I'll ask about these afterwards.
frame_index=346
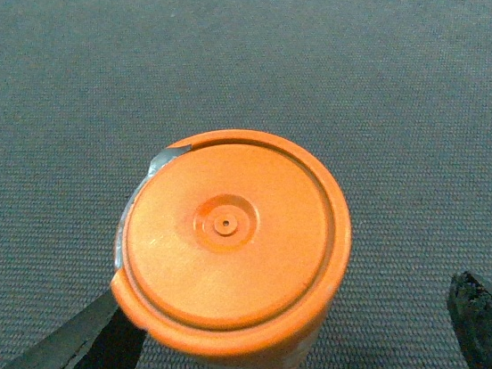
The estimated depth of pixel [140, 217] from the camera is 7.0 cm.
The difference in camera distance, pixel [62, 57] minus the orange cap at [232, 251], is 17.4 cm.
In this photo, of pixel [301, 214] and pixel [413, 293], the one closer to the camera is pixel [301, 214].
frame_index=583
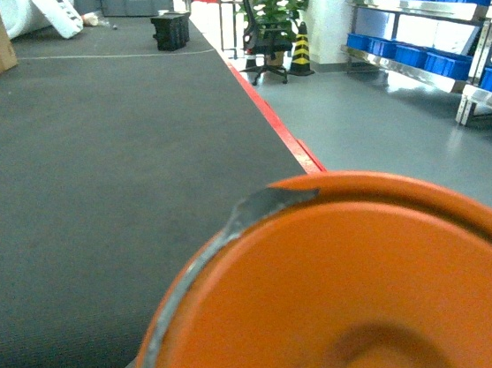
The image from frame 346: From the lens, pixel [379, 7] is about 24.9 cm away.
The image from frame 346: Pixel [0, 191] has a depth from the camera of 17.5 cm.
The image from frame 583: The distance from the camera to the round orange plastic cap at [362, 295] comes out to 8.1 cm.
